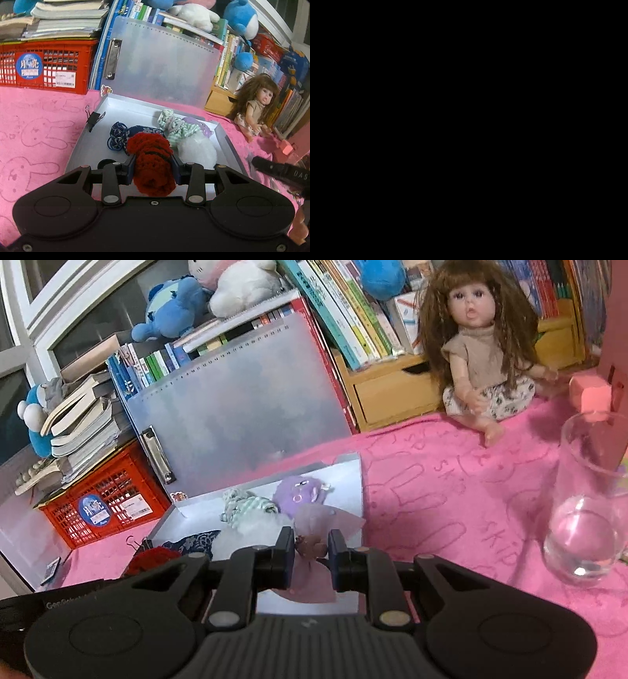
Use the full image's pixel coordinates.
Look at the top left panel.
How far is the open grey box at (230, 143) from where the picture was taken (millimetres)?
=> 310 mm
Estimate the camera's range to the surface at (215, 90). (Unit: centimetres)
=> 46.8 cm
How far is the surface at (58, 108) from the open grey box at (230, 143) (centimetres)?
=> 40.9 cm
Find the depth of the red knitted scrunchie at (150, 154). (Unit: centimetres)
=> 13.7 cm
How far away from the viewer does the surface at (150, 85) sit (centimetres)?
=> 39.4 cm
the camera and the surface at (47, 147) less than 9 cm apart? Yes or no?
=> no
